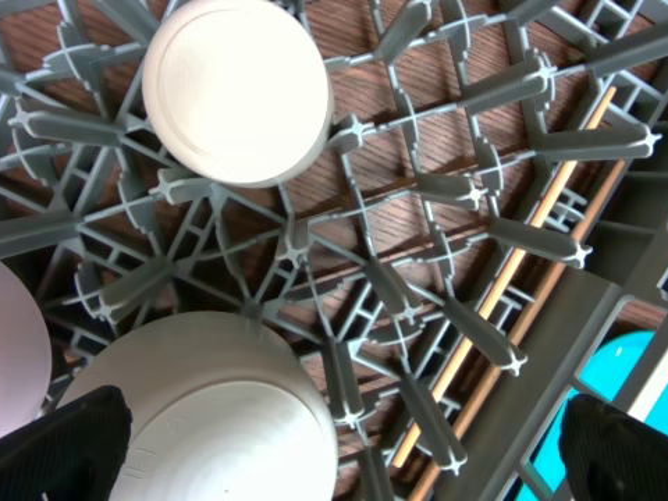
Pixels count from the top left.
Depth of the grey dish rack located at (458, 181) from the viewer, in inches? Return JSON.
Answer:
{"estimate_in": 8.0}
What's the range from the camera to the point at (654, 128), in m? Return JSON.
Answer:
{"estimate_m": 0.254}
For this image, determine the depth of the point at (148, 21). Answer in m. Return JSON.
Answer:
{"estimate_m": 0.204}
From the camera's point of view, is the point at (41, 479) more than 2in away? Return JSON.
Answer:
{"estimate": true}
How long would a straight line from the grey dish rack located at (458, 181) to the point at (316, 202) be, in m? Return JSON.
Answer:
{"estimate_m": 0.087}
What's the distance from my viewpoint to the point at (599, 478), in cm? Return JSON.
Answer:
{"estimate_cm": 8.1}
